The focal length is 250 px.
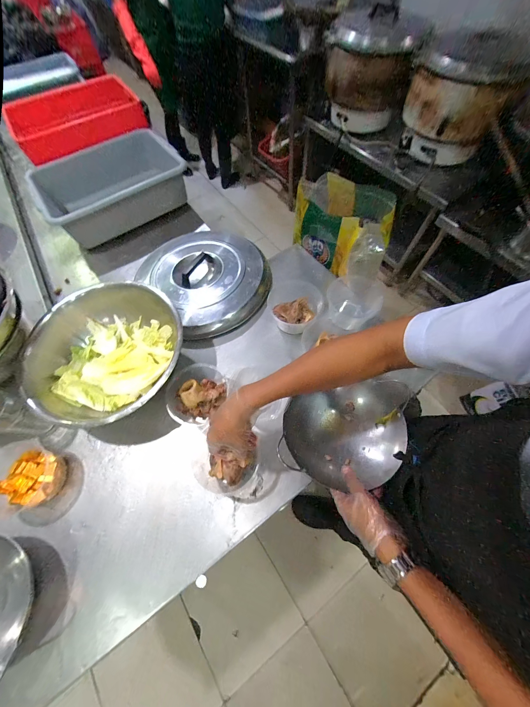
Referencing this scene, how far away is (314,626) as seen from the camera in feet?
3.498

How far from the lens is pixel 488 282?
1.238 metres

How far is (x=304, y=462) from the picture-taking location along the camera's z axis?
515 mm

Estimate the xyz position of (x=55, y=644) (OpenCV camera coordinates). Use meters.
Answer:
(-0.388, 0.538, 0.463)

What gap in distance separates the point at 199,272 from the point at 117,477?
1.945ft

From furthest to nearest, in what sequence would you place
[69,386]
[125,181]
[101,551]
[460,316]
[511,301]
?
[125,181] → [69,386] → [101,551] → [460,316] → [511,301]

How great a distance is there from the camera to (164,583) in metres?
0.501

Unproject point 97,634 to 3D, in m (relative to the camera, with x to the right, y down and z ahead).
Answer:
(-0.314, 0.526, 0.468)

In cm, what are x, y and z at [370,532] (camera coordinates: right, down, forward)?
(16.8, 28.6, 39.9)

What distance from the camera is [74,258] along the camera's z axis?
91.1 centimetres

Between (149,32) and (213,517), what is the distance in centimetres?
268.9

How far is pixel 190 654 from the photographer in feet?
3.424

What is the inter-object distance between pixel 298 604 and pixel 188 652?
0.490m

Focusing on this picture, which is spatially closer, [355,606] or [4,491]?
[4,491]

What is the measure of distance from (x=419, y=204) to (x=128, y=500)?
1.739 m

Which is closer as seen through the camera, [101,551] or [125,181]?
[101,551]

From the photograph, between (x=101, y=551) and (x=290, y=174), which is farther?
(x=290, y=174)

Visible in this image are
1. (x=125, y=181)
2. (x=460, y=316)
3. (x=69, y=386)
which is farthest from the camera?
(x=125, y=181)

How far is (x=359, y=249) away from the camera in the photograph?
661 millimetres

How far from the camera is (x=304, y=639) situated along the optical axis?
1054 millimetres

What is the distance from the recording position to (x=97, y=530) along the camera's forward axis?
21.22 inches

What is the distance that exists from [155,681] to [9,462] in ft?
3.844

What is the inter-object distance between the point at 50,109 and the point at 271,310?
1100mm
